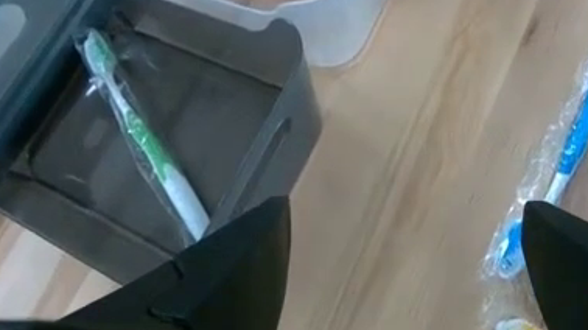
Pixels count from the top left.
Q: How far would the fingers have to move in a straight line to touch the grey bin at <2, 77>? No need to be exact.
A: 12in
